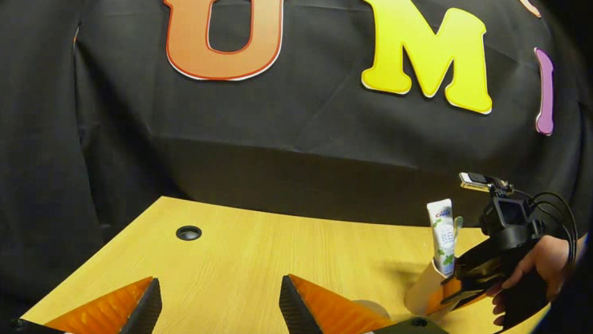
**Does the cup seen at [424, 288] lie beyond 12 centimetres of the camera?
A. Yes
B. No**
A

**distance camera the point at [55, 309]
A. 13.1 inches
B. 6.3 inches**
B

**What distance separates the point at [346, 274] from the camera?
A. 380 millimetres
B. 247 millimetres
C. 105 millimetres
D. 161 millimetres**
A

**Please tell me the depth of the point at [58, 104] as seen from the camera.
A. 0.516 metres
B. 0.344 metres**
B

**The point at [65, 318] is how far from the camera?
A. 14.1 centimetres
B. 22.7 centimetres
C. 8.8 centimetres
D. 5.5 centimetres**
D

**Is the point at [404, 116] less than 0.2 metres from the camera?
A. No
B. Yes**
A

